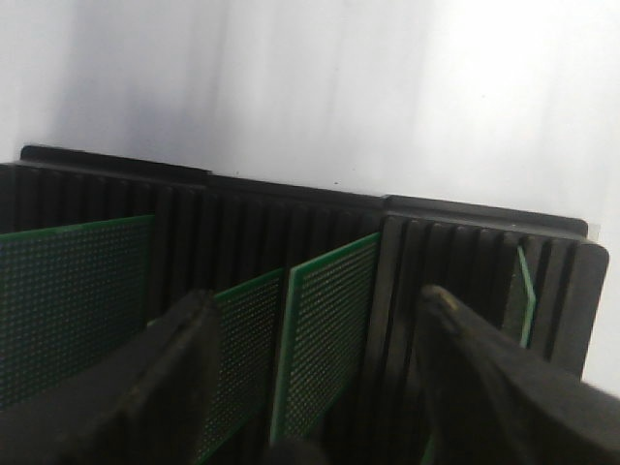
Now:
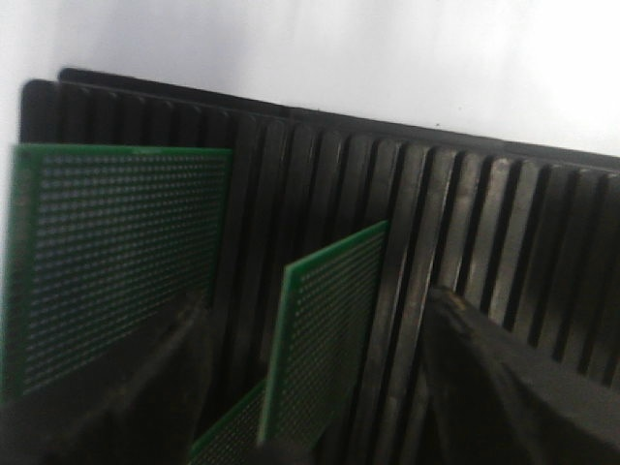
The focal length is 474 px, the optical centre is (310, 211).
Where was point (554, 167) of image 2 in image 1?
[413, 222]
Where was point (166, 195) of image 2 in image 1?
[89, 260]
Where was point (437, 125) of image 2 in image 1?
[335, 184]
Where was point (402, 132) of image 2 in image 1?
[304, 191]
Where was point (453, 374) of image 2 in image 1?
on the gripper
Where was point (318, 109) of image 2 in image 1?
[236, 173]
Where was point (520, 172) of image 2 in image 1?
[386, 227]
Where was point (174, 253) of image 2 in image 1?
[101, 304]
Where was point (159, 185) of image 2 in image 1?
[82, 253]
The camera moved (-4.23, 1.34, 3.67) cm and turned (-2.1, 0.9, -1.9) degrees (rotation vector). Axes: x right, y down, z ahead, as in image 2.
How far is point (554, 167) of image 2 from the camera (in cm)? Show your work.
Match in image 1: (413, 222)
Lens distortion: small
With the camera's turn undone = (413, 222) rotated by (2.1, -0.9, 1.9) degrees = (405, 208)
Disparity in x = 405 − 554 = -149 px
Pixels from centre = 405 − 310 = 95 px
Depth = (focal length × move right − pixels from centre × move ahead) ÷ disparity = (474 × (-4.23) − 95 × 3.67) ÷ (-149) = (-2005.02 − 348.65) ÷ (-149) = -2353.67 ÷ (-149) = 15.8 cm
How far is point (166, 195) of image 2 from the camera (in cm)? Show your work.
Match in image 1: (89, 260)
Lens distortion: small
With the camera's turn undone = (89, 260) rotated by (2.1, -0.9, 1.9) degrees = (79, 235)
Disparity in x = 79 − 166 = -87 px
Pixels from centre = 79 − 310 = -231 px
Depth = (focal length × move right − pixels from centre × move ahead) ÷ disparity = (474 × (-4.23) − (-231) × 3.67) ÷ (-87) = (-2005.02 − (-847.77)) ÷ (-87) = -1157.25 ÷ (-87) = 13.3 cm
